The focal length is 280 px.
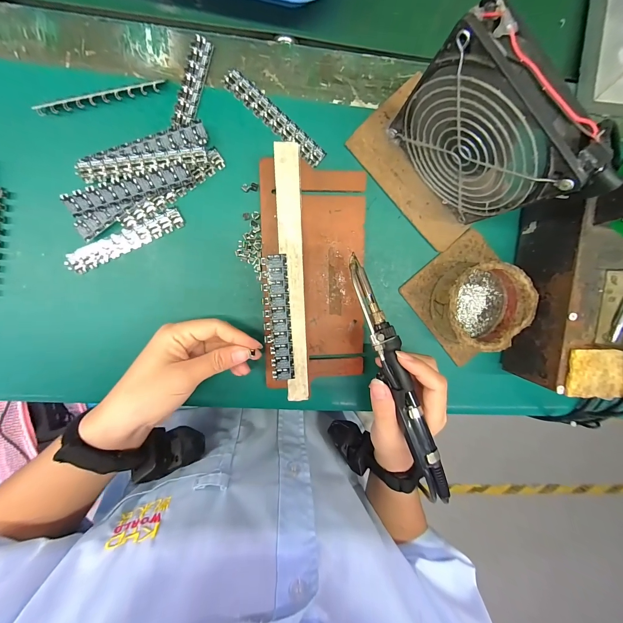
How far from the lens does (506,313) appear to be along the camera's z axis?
29.3cm

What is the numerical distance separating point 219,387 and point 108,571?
14.0 centimetres

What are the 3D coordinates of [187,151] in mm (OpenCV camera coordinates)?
(-110, -143, 252)

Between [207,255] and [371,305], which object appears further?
[207,255]

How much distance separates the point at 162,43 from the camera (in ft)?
0.827

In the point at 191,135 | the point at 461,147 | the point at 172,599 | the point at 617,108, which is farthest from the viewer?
the point at 617,108

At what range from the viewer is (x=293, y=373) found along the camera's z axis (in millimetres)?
253

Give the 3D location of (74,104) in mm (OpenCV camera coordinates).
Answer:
(-207, -180, 247)

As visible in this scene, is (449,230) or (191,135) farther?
(449,230)

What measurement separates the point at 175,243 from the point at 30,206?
0.132m

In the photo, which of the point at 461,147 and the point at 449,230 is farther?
the point at 449,230

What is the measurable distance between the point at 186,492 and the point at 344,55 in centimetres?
40.1

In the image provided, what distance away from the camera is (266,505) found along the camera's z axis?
8.75 inches

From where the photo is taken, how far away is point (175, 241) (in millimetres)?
269

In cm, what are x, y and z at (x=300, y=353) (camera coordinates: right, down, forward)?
(-0.9, 3.8, 25.2)

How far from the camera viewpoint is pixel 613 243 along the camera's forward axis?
230 mm

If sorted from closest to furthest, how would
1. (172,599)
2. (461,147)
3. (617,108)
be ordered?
(172,599) < (461,147) < (617,108)

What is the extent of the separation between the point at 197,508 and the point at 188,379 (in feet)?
0.302

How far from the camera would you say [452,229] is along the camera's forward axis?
0.286 meters

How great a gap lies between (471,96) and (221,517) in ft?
1.087

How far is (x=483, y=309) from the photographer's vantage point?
0.971ft

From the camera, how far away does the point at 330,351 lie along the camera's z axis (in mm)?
288

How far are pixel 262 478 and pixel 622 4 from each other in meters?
0.532
